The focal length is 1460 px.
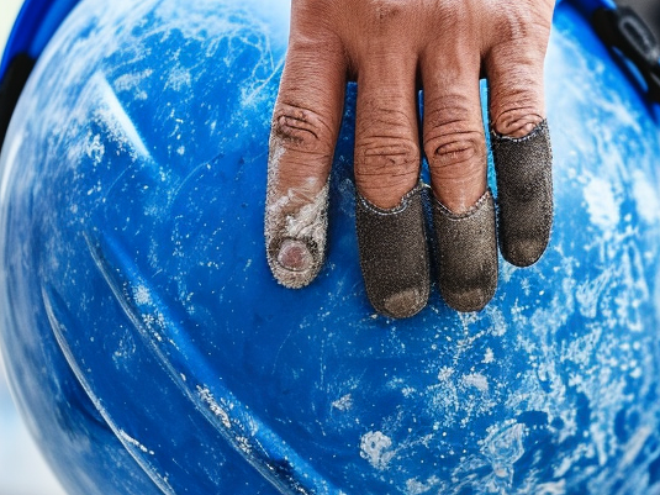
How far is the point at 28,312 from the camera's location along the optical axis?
4.08 feet

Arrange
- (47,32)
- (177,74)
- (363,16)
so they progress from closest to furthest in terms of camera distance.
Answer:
(363,16), (177,74), (47,32)

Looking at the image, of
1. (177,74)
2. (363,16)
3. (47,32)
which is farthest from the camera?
(47,32)

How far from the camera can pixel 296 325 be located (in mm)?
1093

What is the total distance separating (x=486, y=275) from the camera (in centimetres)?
103

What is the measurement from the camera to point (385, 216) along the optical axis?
101cm

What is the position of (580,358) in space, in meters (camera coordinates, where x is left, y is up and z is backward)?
(-0.20, -0.09, -1.13)

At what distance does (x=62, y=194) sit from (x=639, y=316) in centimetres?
47

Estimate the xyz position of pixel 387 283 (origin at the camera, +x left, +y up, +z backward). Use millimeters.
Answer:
(-41, -25, -1032)

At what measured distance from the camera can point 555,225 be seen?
1117 mm

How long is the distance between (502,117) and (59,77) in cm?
44

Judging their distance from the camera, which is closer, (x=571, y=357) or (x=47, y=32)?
(x=571, y=357)

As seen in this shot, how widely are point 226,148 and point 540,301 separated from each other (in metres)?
0.27

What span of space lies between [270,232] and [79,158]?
0.70 ft

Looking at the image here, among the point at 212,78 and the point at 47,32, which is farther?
the point at 47,32

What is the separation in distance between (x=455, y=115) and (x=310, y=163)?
11cm

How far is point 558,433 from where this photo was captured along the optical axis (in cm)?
113

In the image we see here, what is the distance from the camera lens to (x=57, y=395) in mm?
1239

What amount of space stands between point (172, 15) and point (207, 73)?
8 cm

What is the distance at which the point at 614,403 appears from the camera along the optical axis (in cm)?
116

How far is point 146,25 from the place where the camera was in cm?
120

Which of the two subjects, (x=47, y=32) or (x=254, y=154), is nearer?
(x=254, y=154)

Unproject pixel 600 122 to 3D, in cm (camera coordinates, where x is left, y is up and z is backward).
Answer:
(-22, 10, -117)
